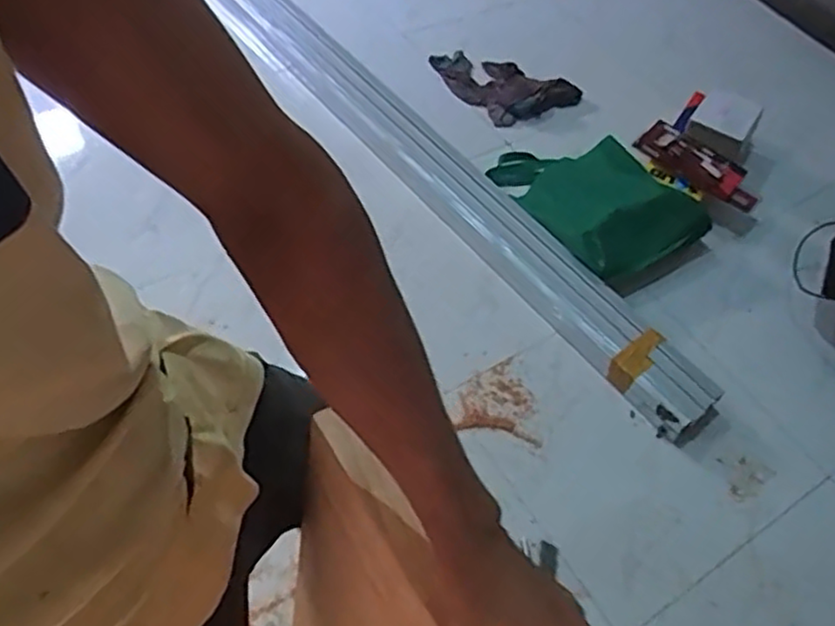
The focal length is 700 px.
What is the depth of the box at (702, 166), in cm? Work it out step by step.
Edge pixels: (639, 136), (755, 206)
True size ≈ 35.5 cm
Apparent size = √((755 − 639)² + (206 − 136)²) = 135 px
Depth = focal length × true size ÷ apparent size = 700 × 35.5 ÷ 135 = 184.1 cm
